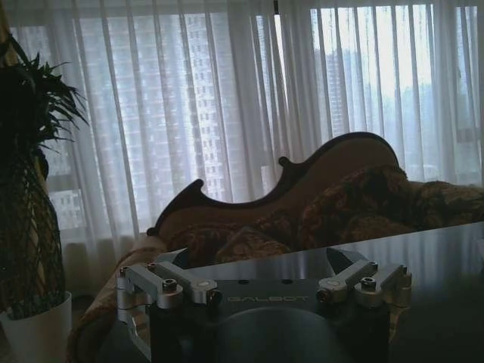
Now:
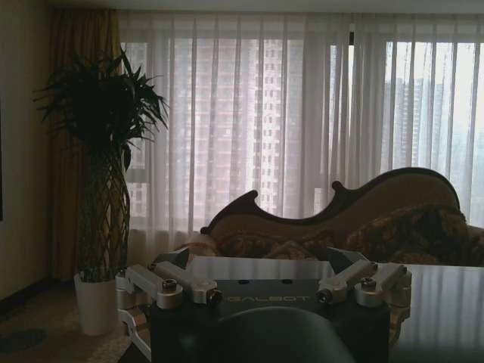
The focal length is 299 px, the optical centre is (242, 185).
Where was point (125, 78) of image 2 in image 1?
[20, 68]
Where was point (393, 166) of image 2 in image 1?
[333, 134]
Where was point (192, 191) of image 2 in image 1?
[131, 190]
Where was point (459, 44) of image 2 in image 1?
[377, 8]
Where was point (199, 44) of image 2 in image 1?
[112, 26]
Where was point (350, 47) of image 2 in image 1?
[276, 16]
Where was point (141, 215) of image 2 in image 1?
[77, 225]
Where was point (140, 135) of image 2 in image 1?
[53, 136]
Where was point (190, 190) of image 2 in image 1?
[129, 189]
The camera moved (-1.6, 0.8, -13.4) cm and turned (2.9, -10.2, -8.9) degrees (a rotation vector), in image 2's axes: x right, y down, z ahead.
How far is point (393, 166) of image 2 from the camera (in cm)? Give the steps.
Match in image 1: (333, 134)
Lens distortion: small
Without the rotation = (333, 134) rotated by (-2.9, 10.2, 8.9) degrees = (401, 166)
Disparity in x = 401 - 393 = 8 px, too small to triangulate
Depth ≈ 247.2 cm
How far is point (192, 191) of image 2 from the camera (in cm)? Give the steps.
Match in image 1: (131, 190)
Lens distortion: small
Without the rotation = (131, 190) rotated by (-2.9, 10.2, 8.9) degrees = (188, 192)
Disparity in x = 188 - 192 = -4 px, too small to triangulate
Depth ≈ 253.5 cm
